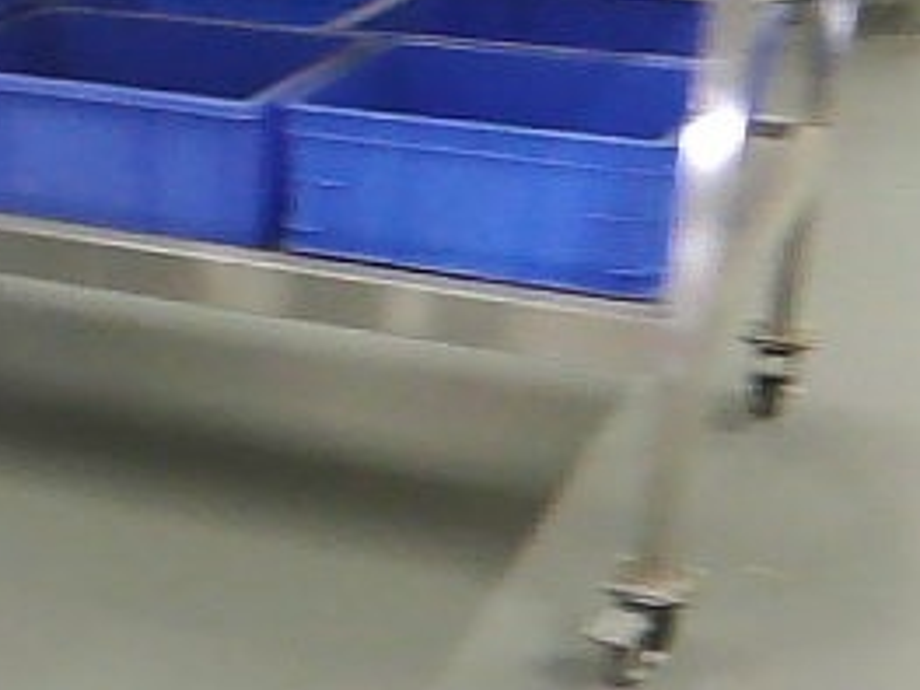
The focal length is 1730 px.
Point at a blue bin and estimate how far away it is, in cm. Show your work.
Position in the image: (446, 159)
Endpoints: (289, 134), (678, 183)
Size in the image = sqrt((678 - 289)^2 + (183 - 134)^2) = 392 px
Real size: about 41.4 cm
Distance from the camera = focal length * real size / size in the image = 1730 * 41.4 / 392 = 182.7 cm
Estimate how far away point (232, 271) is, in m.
1.866
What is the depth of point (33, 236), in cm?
196.3
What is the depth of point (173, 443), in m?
2.380
